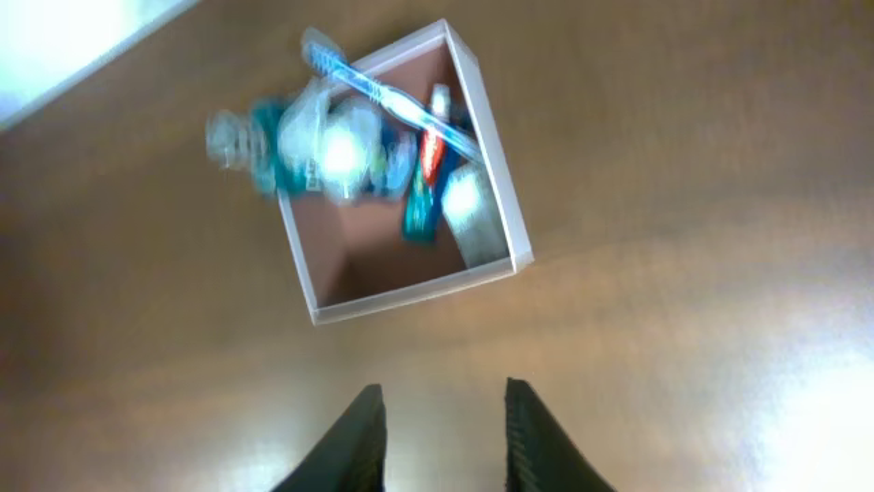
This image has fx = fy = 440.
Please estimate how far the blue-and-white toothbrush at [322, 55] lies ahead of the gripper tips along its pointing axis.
The blue-and-white toothbrush at [322, 55] is 0.325 metres ahead.
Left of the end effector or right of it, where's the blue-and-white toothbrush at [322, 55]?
Left, judging by the image.
